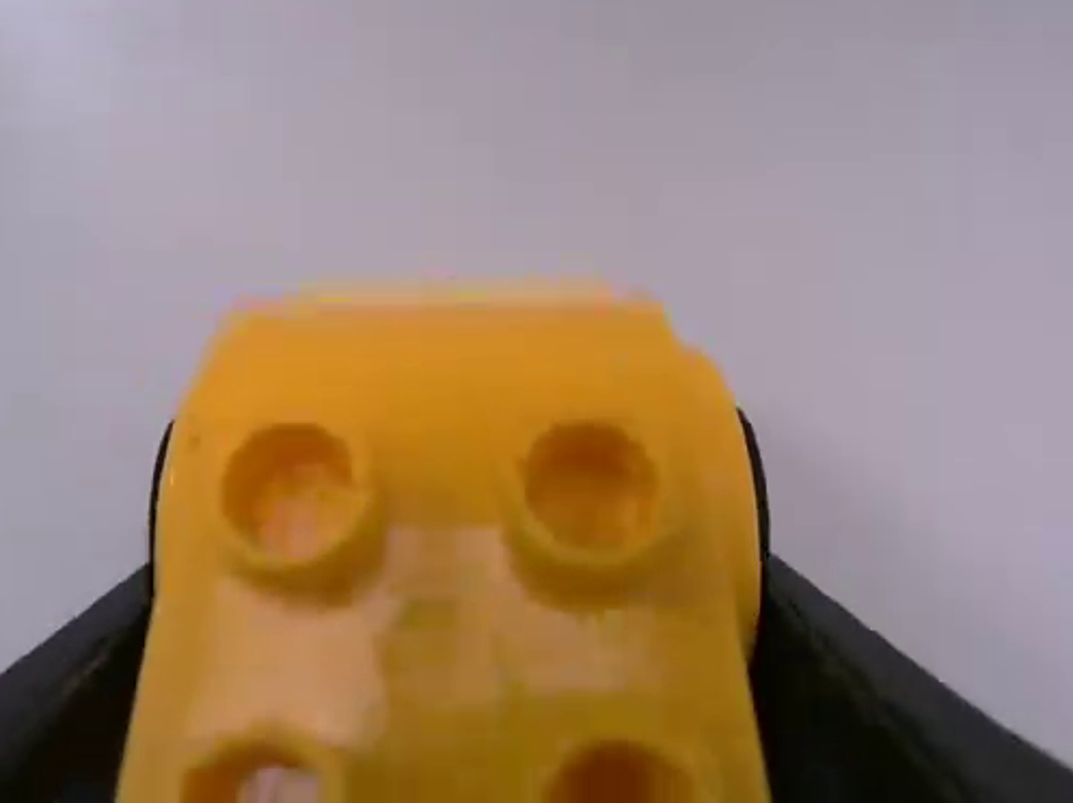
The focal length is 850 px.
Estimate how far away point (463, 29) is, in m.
0.167
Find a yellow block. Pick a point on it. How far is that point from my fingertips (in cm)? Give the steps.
Where the fingertips would meet: at (464, 605), depth ≈ 9.5 cm
Yellow block: at (458, 523), depth ≈ 6.3 cm
Ahead = object depth - fingertip depth = 6.3 - 9.5 = -3.2 cm
Right of the fingertips ≈ -0.1 cm
Down from the fingertips ≈ -1.8 cm
Total distance = √(ahead² + right² + down²) = √((-3.2)² + (-0.1)² + (-1.8)²) = 3.7 cm
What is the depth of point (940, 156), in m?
0.143
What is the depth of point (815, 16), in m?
0.166
